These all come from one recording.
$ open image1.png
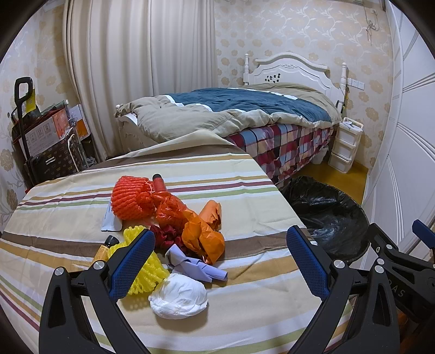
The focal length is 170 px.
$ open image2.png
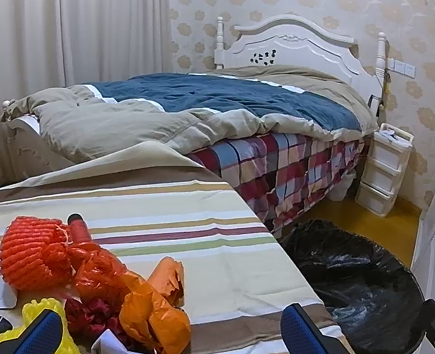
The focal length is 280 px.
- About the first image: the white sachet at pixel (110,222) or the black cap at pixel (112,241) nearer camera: the black cap
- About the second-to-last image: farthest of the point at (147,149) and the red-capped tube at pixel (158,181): the point at (147,149)
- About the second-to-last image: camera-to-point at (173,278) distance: 14.0 cm
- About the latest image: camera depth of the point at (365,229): 152.8 cm
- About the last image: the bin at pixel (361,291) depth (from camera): 42.3 cm
